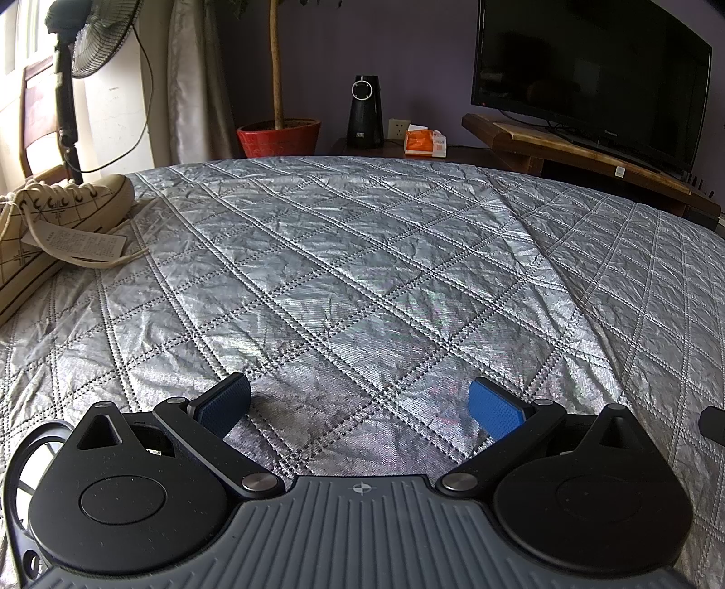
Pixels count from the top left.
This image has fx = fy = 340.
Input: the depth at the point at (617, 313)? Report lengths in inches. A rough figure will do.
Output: ~8 in
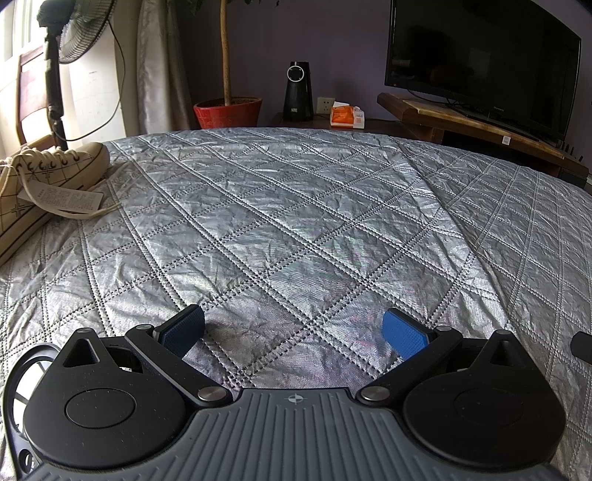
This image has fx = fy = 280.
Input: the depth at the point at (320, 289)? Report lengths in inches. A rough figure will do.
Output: ~7 in
